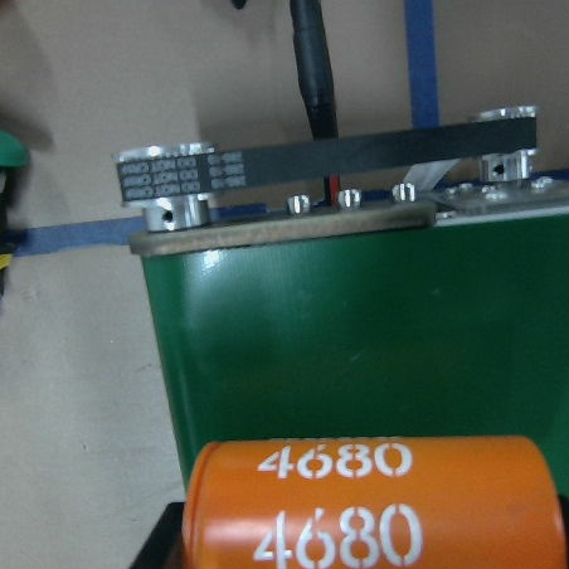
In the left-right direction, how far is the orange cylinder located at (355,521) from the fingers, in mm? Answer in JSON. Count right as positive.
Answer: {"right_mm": -4}
